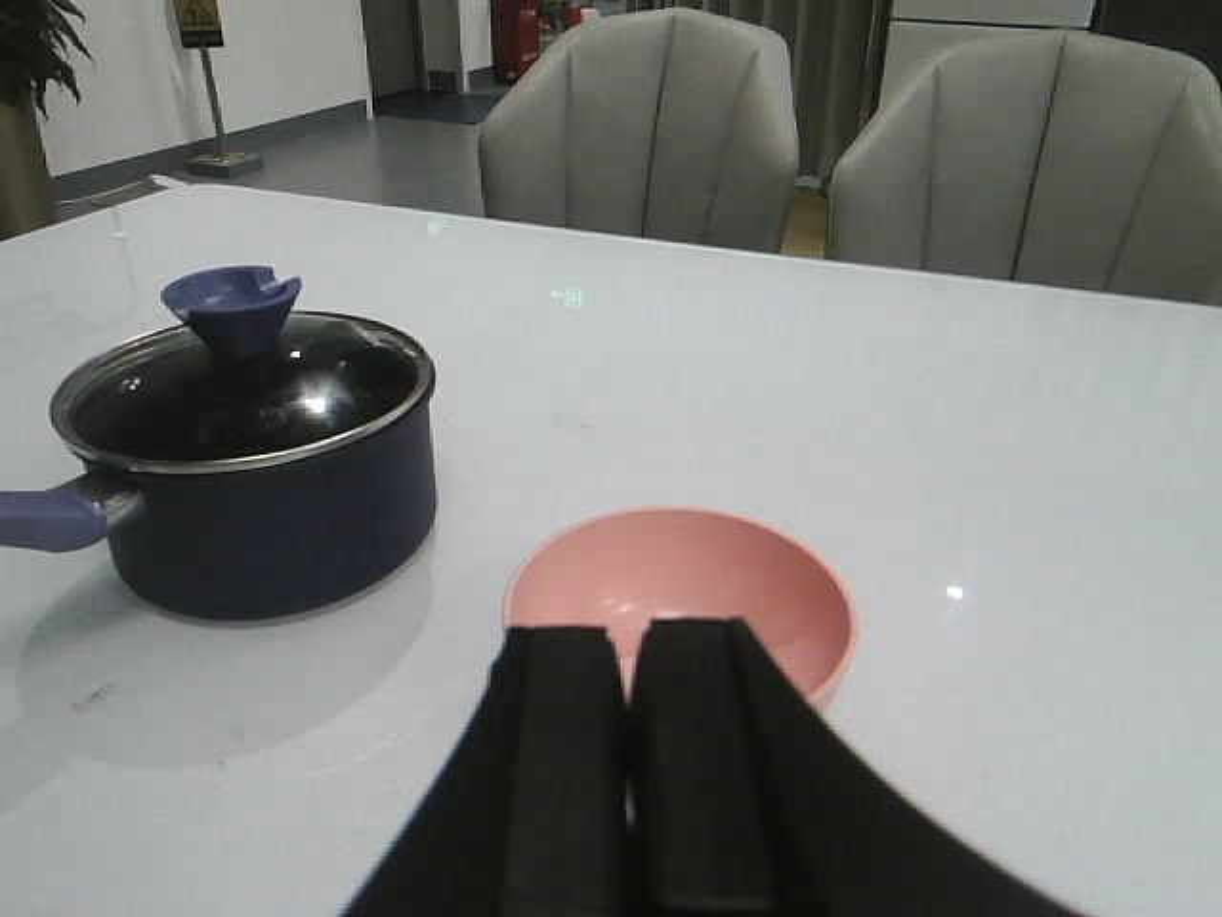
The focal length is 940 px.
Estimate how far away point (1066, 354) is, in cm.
71.8
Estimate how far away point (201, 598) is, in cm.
42.8
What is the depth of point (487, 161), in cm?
139.8
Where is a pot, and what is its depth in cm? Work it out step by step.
Pixel: (252, 440)
Endpoints: (66, 379), (430, 522)
Size in pixels = √((430 - 66)² + (522 - 379)²) = 391 px
Physical size ≈ 18.2 cm
Depth = focal length · physical size / size in pixels = 940 · 18.2 / 391 = 43.8 cm
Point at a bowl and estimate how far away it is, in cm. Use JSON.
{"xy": [625, 568], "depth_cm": 41.4}
